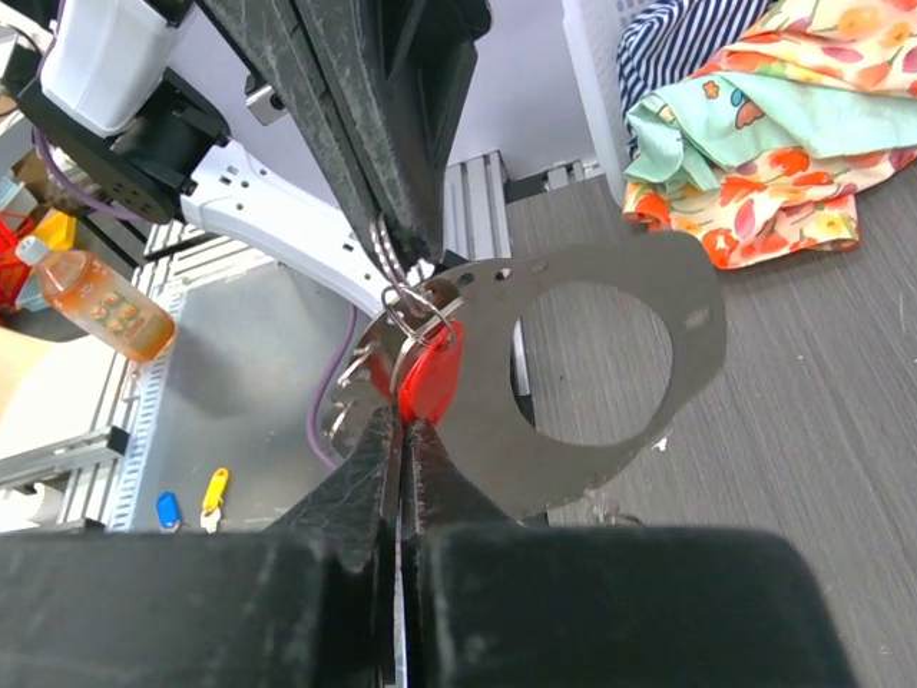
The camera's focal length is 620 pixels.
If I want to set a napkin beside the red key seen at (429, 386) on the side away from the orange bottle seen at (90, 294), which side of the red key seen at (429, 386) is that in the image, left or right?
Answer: right
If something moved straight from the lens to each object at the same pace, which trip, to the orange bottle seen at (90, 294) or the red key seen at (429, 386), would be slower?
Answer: the orange bottle
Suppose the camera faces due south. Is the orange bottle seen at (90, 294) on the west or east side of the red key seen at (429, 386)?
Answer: east
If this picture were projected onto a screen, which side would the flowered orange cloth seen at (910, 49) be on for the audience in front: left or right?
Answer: right
